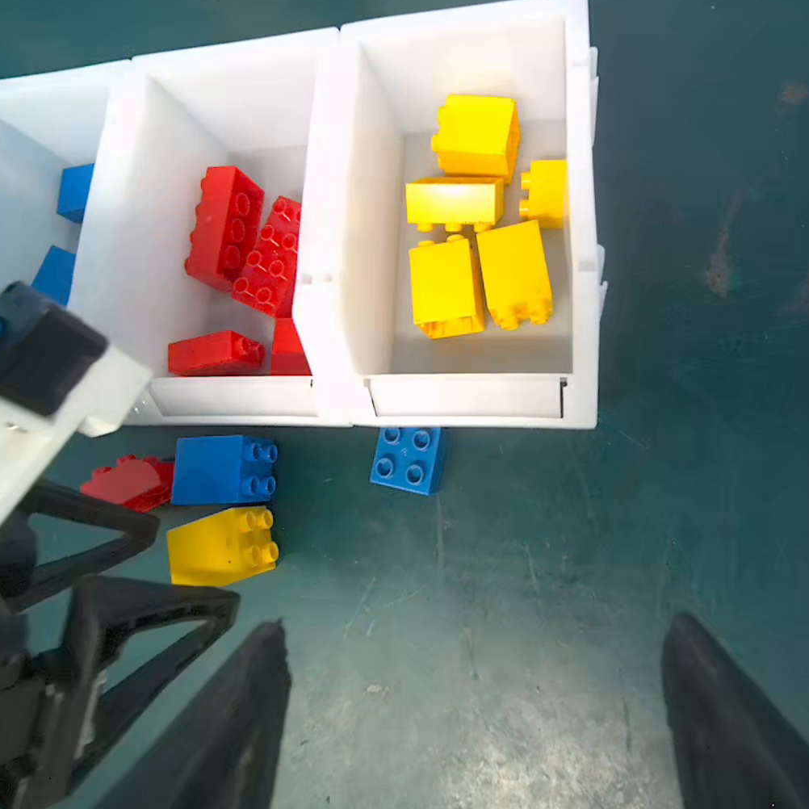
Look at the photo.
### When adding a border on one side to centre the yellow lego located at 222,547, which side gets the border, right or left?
left

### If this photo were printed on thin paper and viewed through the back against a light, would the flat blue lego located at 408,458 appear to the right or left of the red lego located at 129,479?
left

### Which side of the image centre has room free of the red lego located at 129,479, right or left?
right

